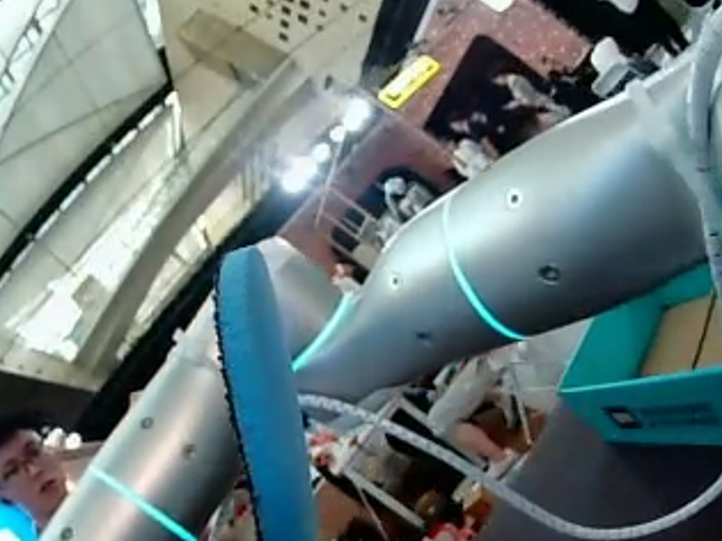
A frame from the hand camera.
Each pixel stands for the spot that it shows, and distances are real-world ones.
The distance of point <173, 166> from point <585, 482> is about 658.1 cm.
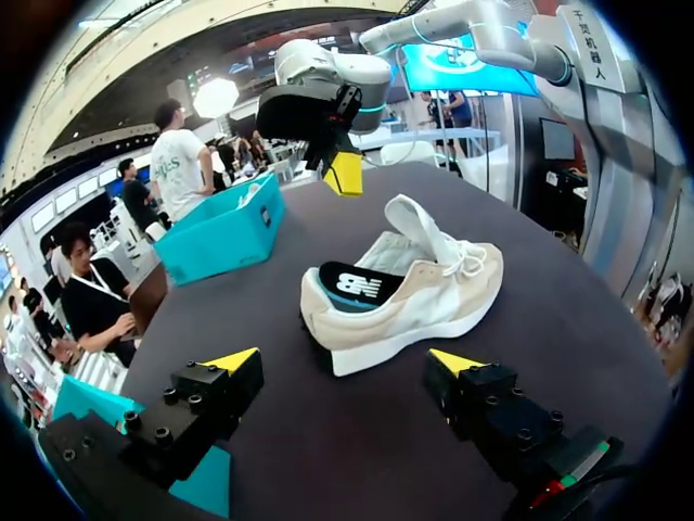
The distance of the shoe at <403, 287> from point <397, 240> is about 7.5 cm.
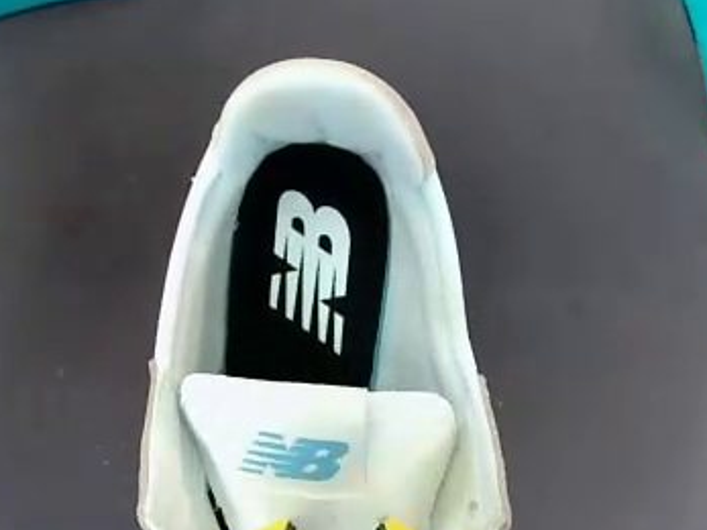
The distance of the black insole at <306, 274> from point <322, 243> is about 1.3 cm.
